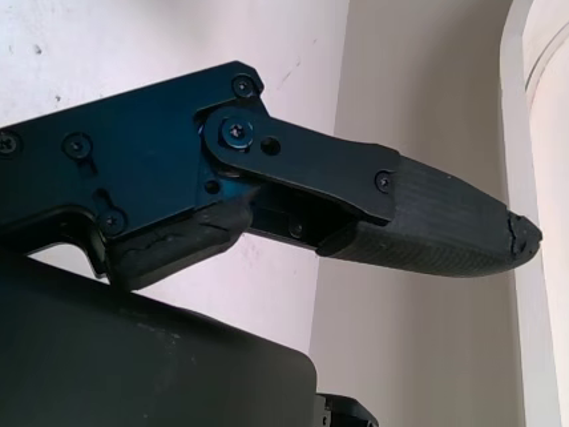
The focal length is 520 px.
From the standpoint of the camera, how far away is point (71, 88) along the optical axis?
0.29m

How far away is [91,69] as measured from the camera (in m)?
0.31

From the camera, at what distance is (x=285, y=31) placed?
0.65 m

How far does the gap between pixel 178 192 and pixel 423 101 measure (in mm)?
841

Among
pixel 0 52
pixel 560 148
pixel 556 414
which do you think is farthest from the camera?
pixel 560 148

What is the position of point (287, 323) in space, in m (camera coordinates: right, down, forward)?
(0.004, 0.132, 0.623)

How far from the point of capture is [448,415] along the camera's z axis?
627 millimetres

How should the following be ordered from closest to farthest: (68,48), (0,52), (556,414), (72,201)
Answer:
(72,201) → (0,52) → (68,48) → (556,414)

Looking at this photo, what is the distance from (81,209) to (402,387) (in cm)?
64.4

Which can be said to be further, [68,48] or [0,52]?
[68,48]

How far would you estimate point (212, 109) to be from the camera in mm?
90

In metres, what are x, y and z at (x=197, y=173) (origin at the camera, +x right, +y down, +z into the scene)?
(-0.014, -0.006, 0.083)

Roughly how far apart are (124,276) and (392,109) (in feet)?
2.75

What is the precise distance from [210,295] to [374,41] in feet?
2.20

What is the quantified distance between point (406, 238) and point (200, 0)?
0.41 metres

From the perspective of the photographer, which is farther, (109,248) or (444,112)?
(444,112)

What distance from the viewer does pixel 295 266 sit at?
2.155ft

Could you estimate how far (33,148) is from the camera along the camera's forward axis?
0.252ft

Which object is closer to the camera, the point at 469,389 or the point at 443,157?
the point at 469,389

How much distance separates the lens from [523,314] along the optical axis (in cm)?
55.2

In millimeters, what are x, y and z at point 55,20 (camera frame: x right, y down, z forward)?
(-124, -104, 280)

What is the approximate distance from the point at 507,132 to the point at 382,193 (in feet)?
2.21

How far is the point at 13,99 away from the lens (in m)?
0.25
